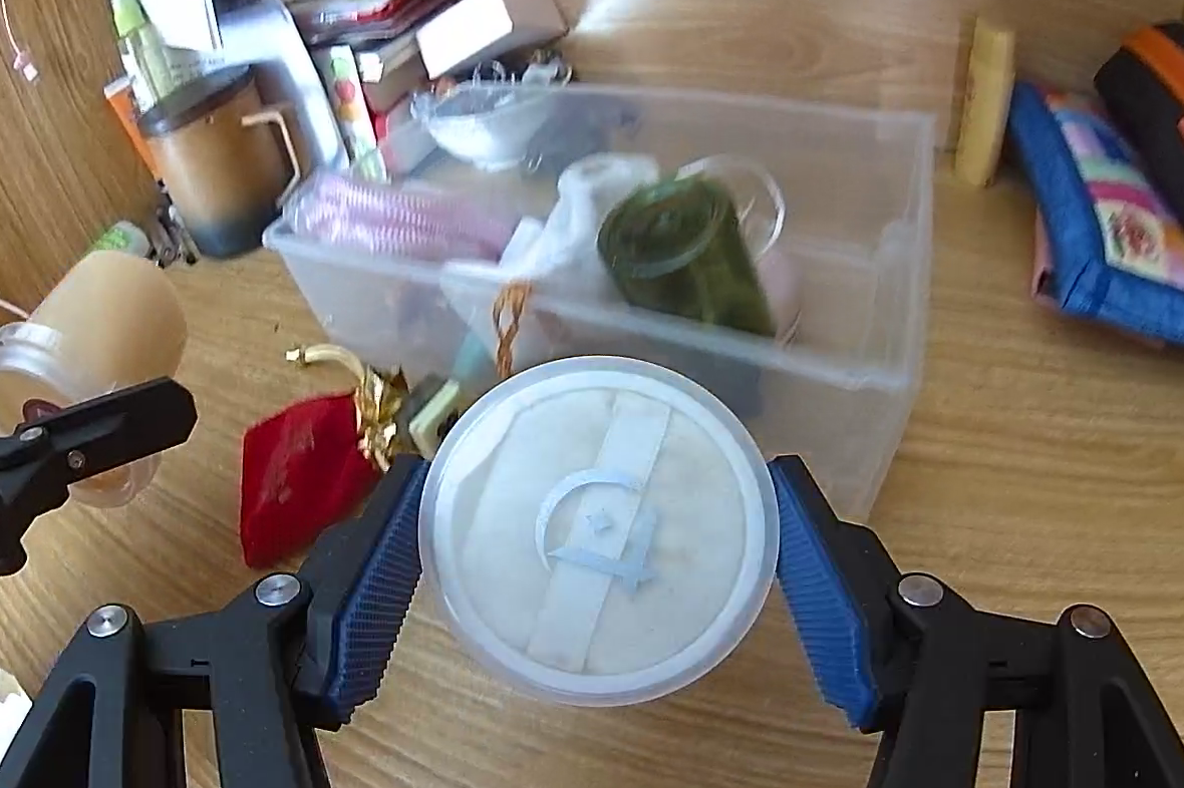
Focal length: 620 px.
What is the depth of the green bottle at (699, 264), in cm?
17.2
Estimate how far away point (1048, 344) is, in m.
0.23
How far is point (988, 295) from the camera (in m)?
0.26
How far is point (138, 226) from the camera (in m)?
0.44
